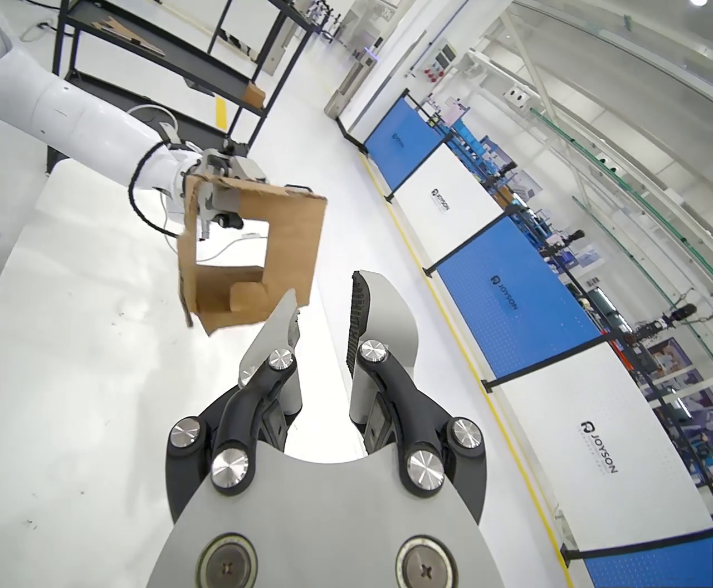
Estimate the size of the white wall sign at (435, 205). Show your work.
True size ≈ 82.4 cm
Endpoints: (411, 224), (474, 177)
Size in the image = √((474 − 411)² + (224 − 177)²) = 79 px
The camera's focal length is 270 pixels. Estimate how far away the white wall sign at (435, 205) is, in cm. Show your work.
Depth = focal length × true size / size in the image = 270 × 82.4 / 79 = 281.6 cm
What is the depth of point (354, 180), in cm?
321.4
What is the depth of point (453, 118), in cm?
436.1
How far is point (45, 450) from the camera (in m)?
0.290
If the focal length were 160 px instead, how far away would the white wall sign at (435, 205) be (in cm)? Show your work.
Depth = focal length × true size / size in the image = 160 × 82.4 / 79 = 166.9 cm
